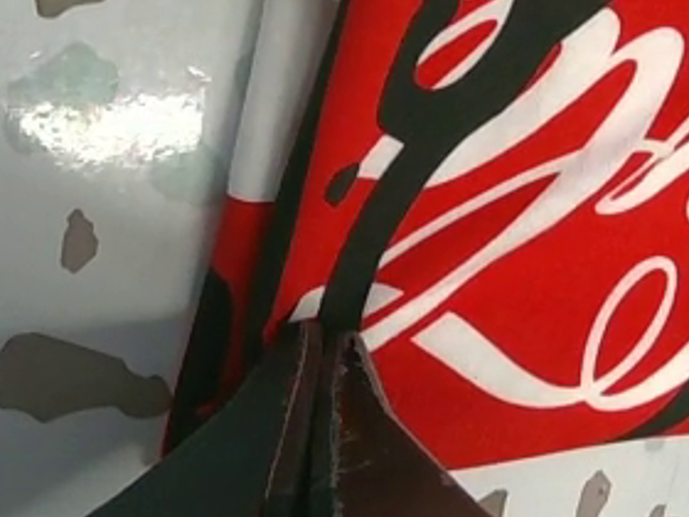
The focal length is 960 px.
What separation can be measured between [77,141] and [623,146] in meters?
0.09

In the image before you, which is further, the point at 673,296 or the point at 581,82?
the point at 673,296

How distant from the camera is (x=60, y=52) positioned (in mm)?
117

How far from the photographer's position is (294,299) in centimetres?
13.8

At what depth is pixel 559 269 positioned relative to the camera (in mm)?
160

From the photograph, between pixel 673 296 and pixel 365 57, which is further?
pixel 673 296

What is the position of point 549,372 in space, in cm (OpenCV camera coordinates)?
(3.5, 1.9, 16.5)

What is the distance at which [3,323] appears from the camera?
12.7cm

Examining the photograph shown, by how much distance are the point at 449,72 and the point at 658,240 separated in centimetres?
5.8

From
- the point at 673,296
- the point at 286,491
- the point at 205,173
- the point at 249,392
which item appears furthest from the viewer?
the point at 673,296

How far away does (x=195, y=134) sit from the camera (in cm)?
13.2

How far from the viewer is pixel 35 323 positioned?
12.9 centimetres

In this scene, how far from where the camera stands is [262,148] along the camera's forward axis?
13.4cm

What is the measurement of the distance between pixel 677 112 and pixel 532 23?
0.128 feet

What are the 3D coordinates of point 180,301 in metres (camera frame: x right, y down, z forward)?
(-0.024, 0.006, 0.142)

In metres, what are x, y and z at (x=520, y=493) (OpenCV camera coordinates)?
(0.039, 0.052, 0.214)

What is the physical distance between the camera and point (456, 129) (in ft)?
0.46

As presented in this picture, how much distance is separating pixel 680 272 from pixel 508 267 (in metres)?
0.04

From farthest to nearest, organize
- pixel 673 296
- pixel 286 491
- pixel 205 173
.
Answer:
1. pixel 673 296
2. pixel 205 173
3. pixel 286 491

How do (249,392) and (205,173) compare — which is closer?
(249,392)

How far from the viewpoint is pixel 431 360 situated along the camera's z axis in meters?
0.15

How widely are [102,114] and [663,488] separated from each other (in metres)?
0.19

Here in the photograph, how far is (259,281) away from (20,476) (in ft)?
0.14
